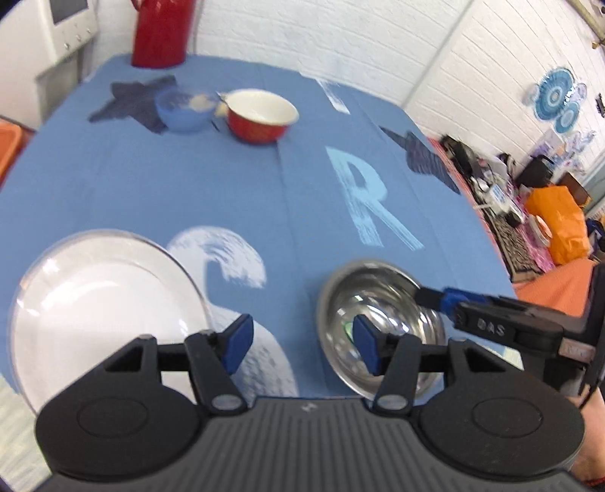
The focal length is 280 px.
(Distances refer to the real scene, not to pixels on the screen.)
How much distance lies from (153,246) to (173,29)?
548 mm

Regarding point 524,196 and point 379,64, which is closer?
point 379,64

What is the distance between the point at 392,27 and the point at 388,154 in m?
0.433

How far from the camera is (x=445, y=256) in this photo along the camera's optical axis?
42.8cm

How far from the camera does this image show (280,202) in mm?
356

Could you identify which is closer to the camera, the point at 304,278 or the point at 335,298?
the point at 335,298

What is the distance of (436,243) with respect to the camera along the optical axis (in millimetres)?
435

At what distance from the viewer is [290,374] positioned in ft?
0.789

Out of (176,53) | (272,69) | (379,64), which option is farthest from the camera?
(379,64)

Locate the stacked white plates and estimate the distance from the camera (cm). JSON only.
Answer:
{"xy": [95, 299], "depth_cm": 18.7}

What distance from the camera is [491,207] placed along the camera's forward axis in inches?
33.09

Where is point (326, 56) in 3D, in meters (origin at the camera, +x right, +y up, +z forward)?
(0.038, 0.543, 0.652)

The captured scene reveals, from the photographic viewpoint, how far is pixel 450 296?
0.721 feet

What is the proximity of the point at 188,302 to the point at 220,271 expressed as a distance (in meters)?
0.069

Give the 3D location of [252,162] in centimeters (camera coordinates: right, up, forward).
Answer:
(-8.5, 12.5, 37.9)

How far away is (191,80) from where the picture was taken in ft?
1.531

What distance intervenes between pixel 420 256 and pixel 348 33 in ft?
2.080

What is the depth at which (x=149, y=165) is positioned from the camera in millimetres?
309
